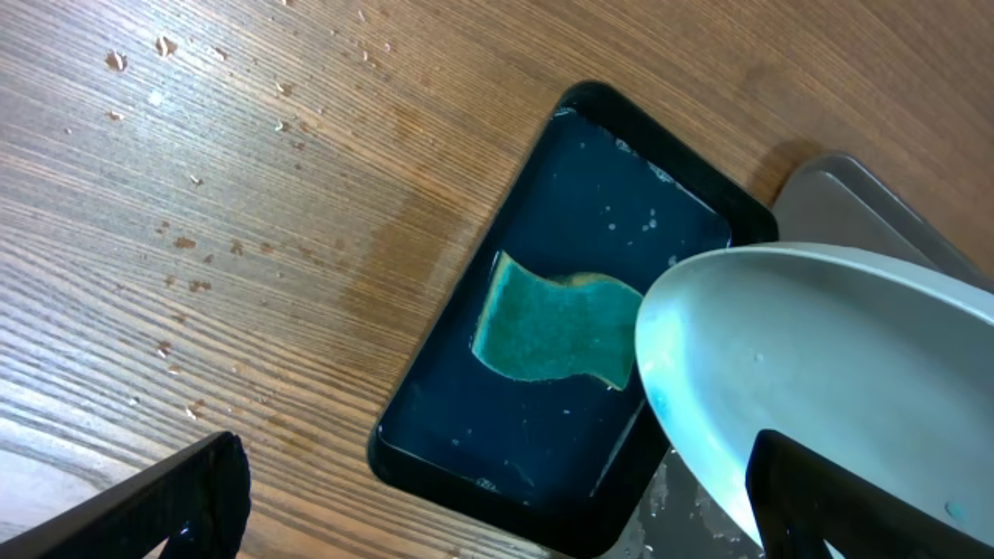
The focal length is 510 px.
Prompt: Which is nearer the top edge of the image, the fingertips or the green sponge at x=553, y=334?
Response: The green sponge at x=553, y=334

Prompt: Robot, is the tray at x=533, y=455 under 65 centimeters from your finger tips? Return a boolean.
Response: True

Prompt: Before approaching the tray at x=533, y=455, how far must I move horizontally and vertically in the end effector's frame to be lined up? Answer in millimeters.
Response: right 25 / down 195

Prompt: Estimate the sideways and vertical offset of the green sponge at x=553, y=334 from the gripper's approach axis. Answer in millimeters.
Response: right 35 / down 96

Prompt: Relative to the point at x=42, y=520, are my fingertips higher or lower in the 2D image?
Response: Higher

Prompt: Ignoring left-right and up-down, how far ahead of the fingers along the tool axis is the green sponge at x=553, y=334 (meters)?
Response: 0.197

